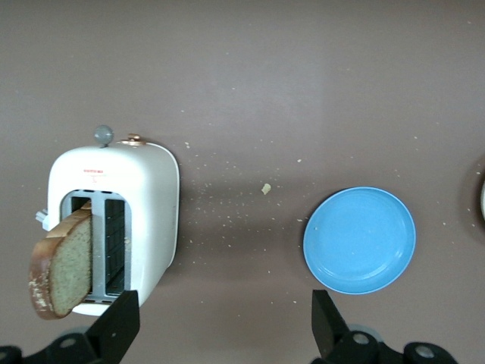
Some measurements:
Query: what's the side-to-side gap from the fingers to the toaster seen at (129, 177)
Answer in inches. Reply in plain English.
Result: Seen from the wrist camera, the toaster seen at (129, 177) is offset from the fingertips by 5 in left.
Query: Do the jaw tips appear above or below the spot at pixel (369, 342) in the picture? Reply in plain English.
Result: The jaw tips appear above the spot at pixel (369, 342) in the picture.
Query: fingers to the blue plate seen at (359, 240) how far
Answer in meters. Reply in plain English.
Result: The distance from the fingertips to the blue plate seen at (359, 240) is 0.43 m.
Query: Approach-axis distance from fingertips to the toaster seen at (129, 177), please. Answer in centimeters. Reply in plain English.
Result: Depth-wise, along the approach, the toaster seen at (129, 177) lies in front of the fingers by 19 cm.
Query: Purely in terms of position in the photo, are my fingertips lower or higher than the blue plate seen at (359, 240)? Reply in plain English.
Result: In the photo, the fingertips appear lower than the blue plate seen at (359, 240).
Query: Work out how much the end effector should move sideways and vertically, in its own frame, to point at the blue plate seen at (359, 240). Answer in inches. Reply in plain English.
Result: In the gripper's own frame, pointing the fingers straight at the blue plate seen at (359, 240) calls for a shift of 9 in right and 3 in down.
